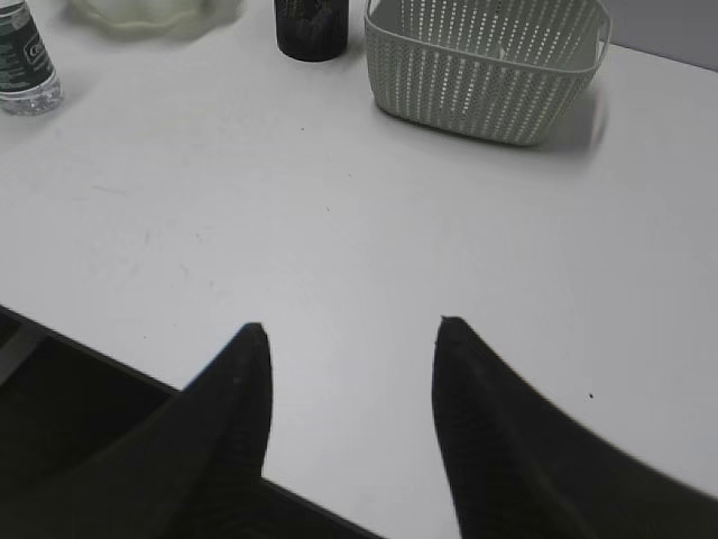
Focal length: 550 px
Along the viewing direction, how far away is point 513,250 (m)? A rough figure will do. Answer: About 0.44 meters.
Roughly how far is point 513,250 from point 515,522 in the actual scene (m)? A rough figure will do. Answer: Somewhere around 0.38 meters.
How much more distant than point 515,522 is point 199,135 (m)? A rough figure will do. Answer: The gap is 0.43 meters.
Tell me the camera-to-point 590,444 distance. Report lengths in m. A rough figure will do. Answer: Roughly 0.08 meters from the viewpoint.
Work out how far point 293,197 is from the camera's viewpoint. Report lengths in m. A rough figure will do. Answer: 0.46 meters, roughly.
